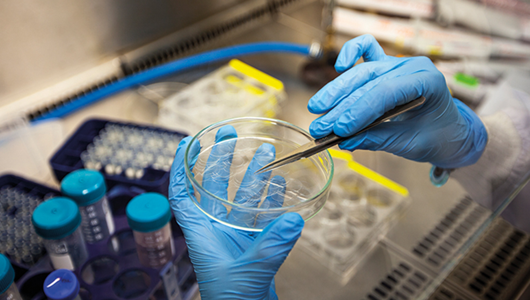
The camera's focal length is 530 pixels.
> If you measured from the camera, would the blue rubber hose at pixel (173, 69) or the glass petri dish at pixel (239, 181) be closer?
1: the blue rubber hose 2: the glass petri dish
2
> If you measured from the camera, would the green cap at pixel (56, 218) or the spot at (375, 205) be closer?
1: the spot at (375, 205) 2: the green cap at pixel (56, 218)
2
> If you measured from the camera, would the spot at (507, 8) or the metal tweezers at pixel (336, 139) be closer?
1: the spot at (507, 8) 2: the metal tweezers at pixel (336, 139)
2
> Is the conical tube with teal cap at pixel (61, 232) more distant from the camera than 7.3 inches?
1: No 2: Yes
2
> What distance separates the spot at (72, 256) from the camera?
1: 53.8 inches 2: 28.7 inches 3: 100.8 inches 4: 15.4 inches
4
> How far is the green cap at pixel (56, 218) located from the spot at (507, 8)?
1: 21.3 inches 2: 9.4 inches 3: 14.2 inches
1
